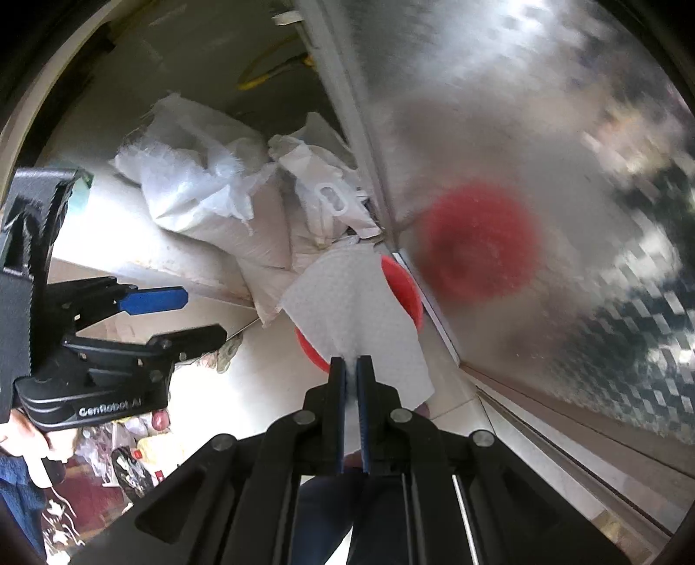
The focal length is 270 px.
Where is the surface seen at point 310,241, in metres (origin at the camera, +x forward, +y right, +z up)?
(0.499, -0.072, 0.104)

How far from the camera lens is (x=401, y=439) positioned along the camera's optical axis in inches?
2.66

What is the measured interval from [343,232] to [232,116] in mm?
290

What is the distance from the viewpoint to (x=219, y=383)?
69.1cm

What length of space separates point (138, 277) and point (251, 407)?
520 millimetres

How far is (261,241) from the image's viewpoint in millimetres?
418

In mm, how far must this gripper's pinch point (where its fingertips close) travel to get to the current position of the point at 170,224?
317

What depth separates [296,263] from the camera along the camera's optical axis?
51.3 centimetres

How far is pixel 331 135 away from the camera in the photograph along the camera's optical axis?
1.032ft

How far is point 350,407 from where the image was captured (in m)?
0.107

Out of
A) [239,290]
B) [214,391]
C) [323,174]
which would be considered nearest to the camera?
[323,174]

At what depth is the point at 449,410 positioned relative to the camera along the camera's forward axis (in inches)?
21.90

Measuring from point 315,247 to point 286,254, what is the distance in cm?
5.7

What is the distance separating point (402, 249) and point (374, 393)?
0.389 metres

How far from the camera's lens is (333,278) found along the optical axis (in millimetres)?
119

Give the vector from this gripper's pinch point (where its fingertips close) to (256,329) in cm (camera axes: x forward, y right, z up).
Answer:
(55.7, -25.2, -5.6)

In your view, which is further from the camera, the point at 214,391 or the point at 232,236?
the point at 214,391

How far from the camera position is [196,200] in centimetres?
28.6

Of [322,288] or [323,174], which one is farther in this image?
[323,174]

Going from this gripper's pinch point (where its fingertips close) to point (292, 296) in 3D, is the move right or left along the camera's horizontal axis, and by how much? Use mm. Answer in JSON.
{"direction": "left", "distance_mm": 27}

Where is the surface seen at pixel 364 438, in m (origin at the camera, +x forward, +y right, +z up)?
(0.070, 0.005, -0.042)

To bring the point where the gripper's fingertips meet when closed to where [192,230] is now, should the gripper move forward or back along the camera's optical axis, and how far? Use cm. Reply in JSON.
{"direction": "forward", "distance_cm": 18.7}

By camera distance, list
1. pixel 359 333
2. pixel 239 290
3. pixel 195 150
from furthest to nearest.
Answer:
1. pixel 239 290
2. pixel 195 150
3. pixel 359 333

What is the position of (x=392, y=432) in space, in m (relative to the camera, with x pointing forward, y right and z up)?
(0.070, 0.013, -0.040)

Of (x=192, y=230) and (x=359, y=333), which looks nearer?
(x=359, y=333)

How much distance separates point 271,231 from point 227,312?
267 mm

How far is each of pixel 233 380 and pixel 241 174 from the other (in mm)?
589
